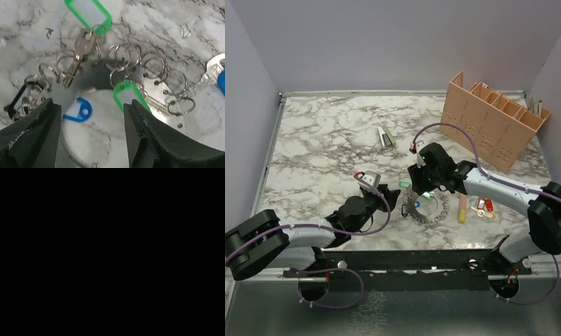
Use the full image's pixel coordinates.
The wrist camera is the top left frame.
fingertips to the keys at (214, 69) under 300 mm?
[A] No
[B] Yes
Answer: [B] Yes
